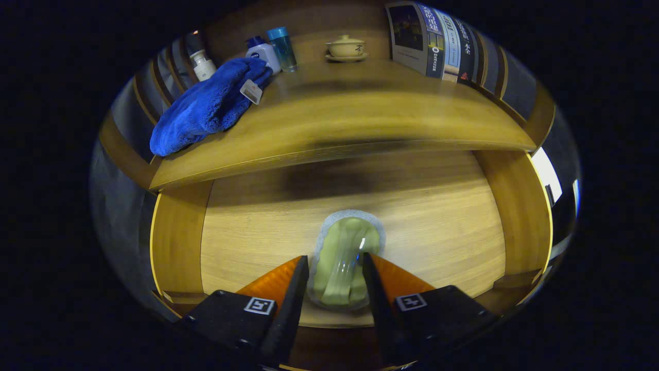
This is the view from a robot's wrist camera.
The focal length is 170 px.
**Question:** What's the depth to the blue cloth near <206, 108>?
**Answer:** The blue cloth near <206, 108> sits about 104 mm away.

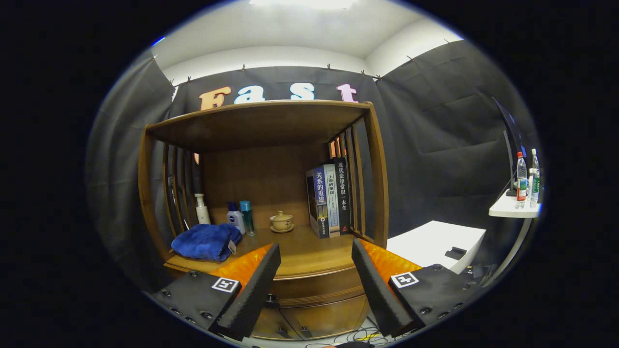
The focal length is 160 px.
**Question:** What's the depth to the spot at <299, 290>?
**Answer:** The spot at <299, 290> sits about 267 mm away.

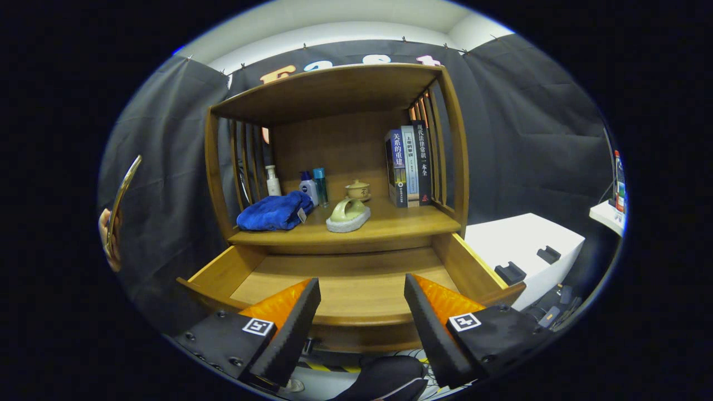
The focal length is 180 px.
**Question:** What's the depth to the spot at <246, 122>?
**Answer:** The spot at <246, 122> sits about 458 mm away.

